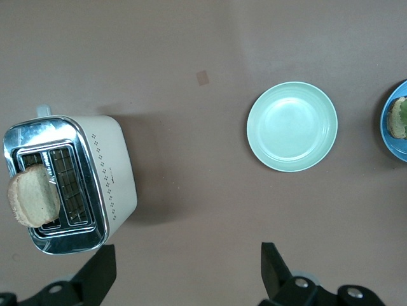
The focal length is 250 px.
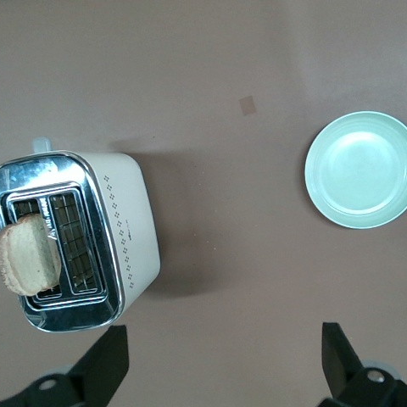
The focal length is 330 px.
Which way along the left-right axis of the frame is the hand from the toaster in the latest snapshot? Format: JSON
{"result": "right"}
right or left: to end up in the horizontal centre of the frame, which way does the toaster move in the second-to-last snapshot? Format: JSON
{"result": "right"}
